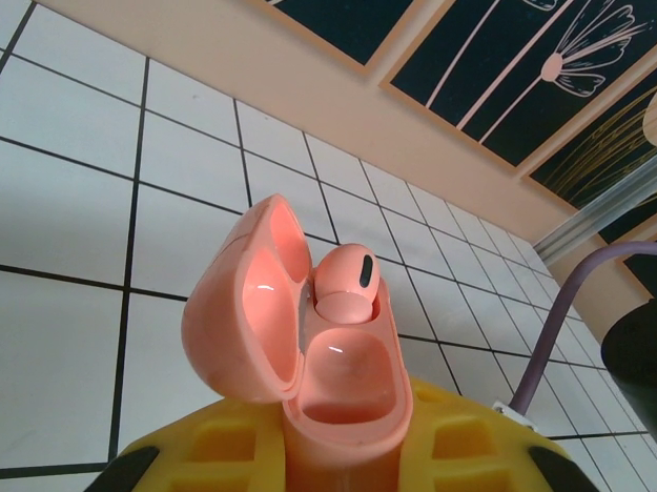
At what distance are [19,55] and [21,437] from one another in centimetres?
29.6

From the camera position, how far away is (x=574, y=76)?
0.587 m

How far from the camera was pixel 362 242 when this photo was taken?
458mm

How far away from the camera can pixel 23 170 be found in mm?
260

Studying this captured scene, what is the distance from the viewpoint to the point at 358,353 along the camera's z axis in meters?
0.081

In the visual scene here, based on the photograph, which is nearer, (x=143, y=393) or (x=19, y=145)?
(x=143, y=393)

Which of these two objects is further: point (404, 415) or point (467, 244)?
point (467, 244)

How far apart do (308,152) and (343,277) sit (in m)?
0.450

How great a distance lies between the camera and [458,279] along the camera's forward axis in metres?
0.552

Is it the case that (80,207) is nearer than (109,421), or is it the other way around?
(109,421)

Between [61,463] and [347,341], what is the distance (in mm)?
173

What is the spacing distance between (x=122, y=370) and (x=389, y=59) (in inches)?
17.63

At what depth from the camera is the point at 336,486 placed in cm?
6.6

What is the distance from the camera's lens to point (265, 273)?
72mm

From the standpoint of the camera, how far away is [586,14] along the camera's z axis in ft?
1.705

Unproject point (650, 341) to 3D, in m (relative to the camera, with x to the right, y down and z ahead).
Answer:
(0.127, 0.038, 0.162)

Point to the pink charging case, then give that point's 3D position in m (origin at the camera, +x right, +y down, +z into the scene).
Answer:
(341, 406), at (0.002, 0.028, 0.072)

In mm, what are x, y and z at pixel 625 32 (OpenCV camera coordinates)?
(397, -285, 553)
